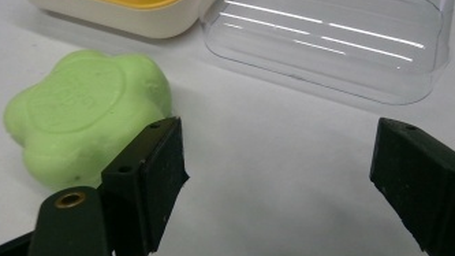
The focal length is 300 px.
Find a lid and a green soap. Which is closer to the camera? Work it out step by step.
Lid: at (343, 30), depth ≈ 17.6 cm
Green soap: at (77, 117), depth ≈ 10.9 cm
Depths: 10.9 < 17.6
Closer to the camera: green soap
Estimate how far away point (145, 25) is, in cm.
16.5
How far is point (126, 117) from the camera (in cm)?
10.9
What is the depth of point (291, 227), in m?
0.12
